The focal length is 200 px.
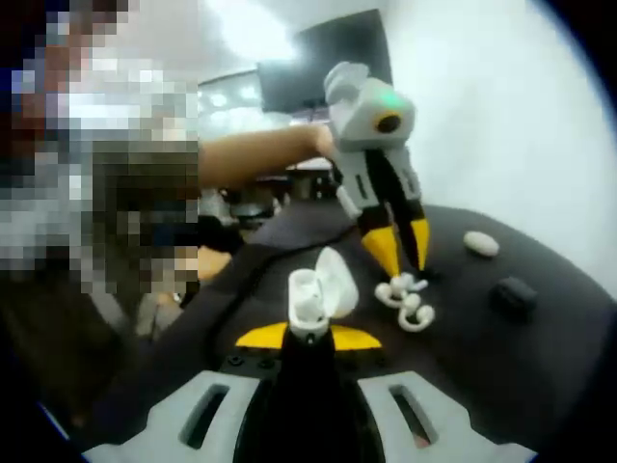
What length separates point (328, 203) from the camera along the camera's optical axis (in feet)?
1.98

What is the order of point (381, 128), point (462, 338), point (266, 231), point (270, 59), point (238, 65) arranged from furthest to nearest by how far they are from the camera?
point (238, 65), point (270, 59), point (266, 231), point (381, 128), point (462, 338)

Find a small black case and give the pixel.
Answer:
[514,291]

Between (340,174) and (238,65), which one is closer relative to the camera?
(340,174)

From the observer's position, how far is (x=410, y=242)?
17.5 centimetres

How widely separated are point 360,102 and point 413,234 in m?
0.12

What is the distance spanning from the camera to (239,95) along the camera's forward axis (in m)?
2.10

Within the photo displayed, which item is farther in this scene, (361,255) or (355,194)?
(361,255)

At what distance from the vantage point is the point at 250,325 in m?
0.13

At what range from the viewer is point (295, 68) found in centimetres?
63.9

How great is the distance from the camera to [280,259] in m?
0.23

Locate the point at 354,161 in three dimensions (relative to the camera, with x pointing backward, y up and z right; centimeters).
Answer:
(-18.0, 6.7, 4.2)

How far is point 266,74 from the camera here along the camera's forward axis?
73.1cm

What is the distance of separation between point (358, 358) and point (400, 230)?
14.1 cm

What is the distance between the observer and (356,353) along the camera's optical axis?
7.5 cm

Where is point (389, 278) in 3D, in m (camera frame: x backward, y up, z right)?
(-0.187, -0.045, 0.080)

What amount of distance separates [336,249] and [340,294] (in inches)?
6.54

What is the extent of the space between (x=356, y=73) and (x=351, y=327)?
0.654ft
